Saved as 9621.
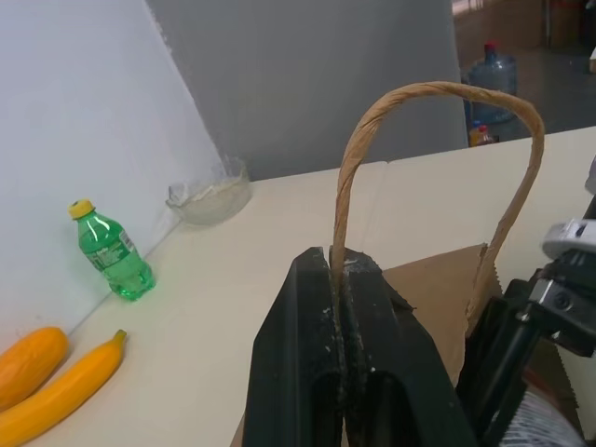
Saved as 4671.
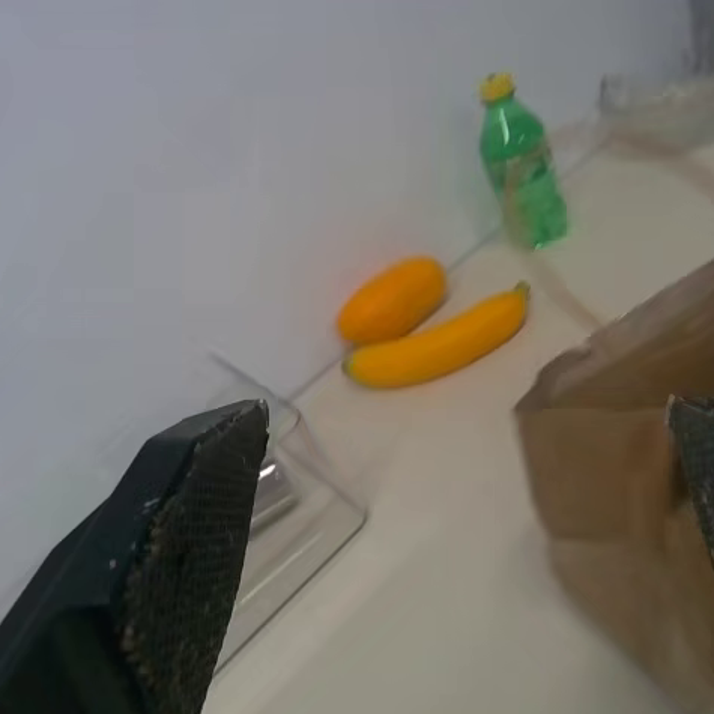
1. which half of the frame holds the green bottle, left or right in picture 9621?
left
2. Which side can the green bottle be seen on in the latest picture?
right
